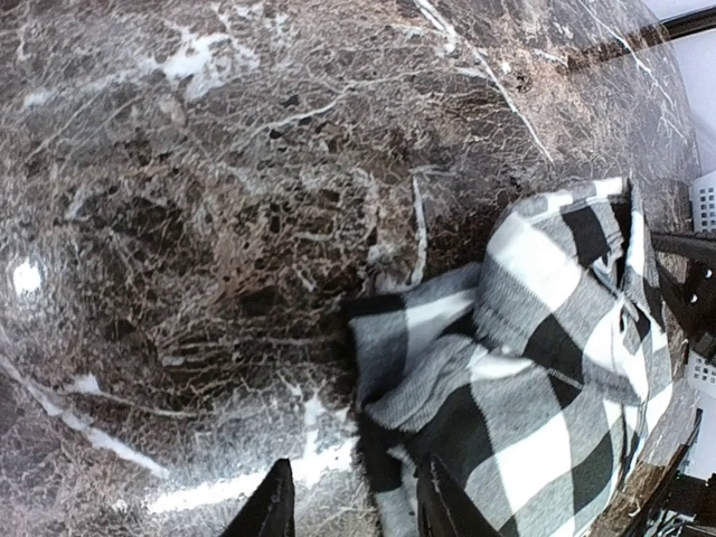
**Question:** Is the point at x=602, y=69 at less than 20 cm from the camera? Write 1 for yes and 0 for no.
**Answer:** 0

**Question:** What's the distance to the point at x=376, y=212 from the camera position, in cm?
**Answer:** about 14.3 cm

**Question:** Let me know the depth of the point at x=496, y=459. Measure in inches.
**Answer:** about 5.1 in

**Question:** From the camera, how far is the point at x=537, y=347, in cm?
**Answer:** about 13.2 cm

